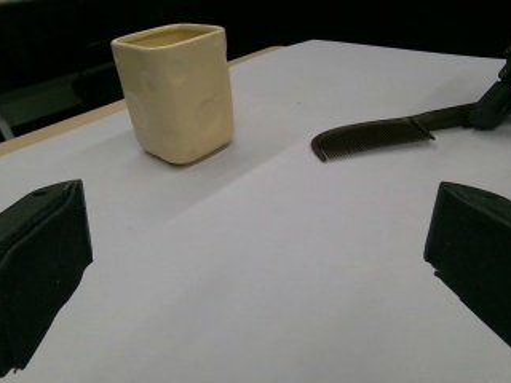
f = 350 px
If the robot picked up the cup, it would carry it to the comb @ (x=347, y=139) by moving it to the right in the frame.
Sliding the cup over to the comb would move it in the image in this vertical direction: down.
